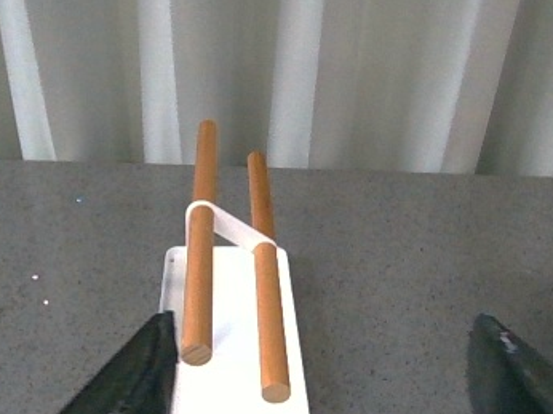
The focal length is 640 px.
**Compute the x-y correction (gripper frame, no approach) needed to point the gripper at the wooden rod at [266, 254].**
Left 0.1 inches; down 6.4 inches.

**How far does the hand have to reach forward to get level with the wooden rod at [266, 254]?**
Approx. 10.3 inches.

